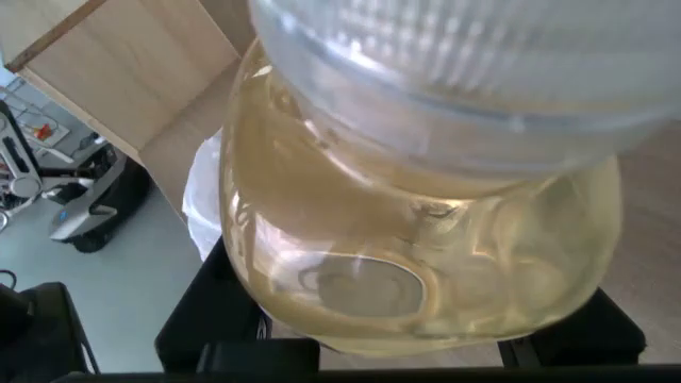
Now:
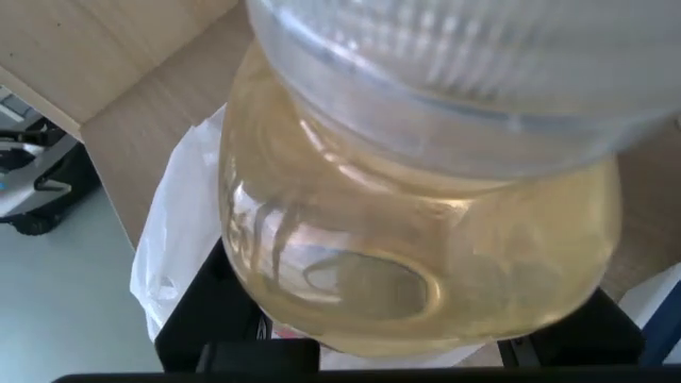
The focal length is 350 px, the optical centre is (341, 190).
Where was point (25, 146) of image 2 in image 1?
[79, 180]
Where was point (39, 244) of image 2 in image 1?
[94, 259]
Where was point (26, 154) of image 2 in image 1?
[80, 187]
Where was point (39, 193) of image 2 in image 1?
[93, 216]
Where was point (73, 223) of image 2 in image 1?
[120, 240]
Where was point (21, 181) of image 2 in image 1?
[79, 207]
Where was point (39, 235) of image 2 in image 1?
[93, 252]
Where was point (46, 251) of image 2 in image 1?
[100, 264]
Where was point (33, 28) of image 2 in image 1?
[112, 96]
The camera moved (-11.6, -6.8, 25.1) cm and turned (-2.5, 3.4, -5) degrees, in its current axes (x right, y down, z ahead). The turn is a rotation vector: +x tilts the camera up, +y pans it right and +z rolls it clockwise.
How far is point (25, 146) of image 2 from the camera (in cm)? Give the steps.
Same point in image 1: (79, 180)
Lens distortion: small
Corrected for the turn = (79, 180) rotated by (2.5, -3.4, 5) degrees = (47, 139)
Parallax in x = 47 - 25 = 22 px
Pixels from centre = 47 - 341 = -294 px
Depth = (focal length * move right - pixels from centre * move ahead) / parallax = (350 * (-11.6) - (-294) * 25.1) / 22 = (-4060 - (-7379.4)) / 22 = 3319.4 / 22 = 150.9 cm
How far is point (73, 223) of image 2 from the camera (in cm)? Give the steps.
Same point in image 1: (120, 240)
Lens distortion: small
Corrected for the turn = (120, 240) rotated by (2.5, -3.4, 5) degrees = (88, 205)
Parallax in y = 205 - 223 = -18 px
Pixels from centre = 205 - 190 = 15 px
Depth = (focal length * move down - pixels from centre * move ahead) / parallax = (350 * (-6.8) - 15 * 25.1) / (-18) = (-2380 - 376.5) / (-18) = -2756.5 / (-18) = 153.1 cm
